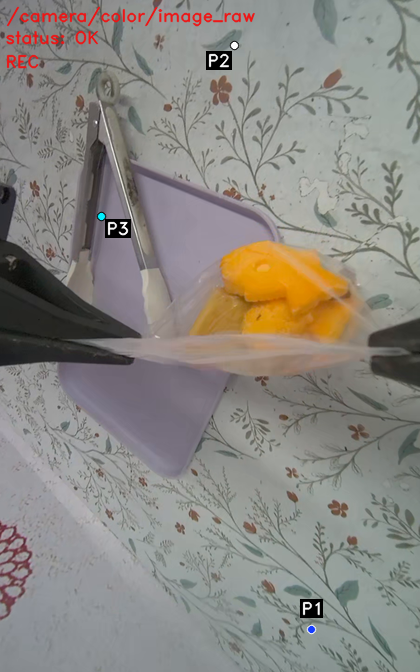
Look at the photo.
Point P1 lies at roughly 12.3 inches from the camera.
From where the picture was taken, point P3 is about 12.6 inches away.
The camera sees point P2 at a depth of 8.6 inches.
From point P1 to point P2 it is 20.3 inches.
